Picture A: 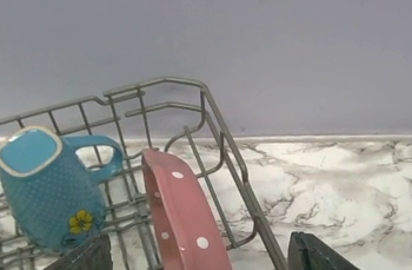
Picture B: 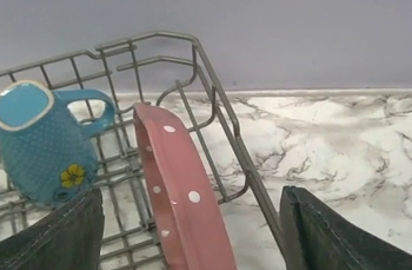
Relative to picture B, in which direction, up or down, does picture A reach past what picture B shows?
up
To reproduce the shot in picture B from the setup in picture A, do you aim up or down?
down
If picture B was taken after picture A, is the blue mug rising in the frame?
yes
